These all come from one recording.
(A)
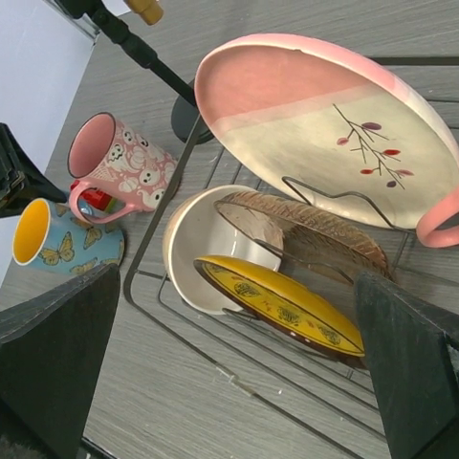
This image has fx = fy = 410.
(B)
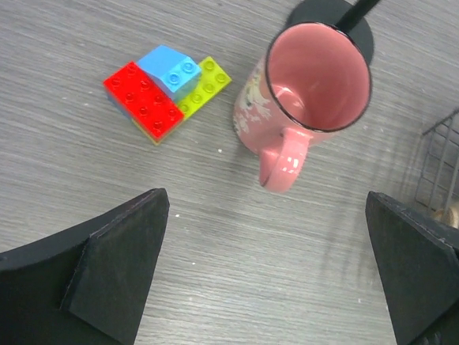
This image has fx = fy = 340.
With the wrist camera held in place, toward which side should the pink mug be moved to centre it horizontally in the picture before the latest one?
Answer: right
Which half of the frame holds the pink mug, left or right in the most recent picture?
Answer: right
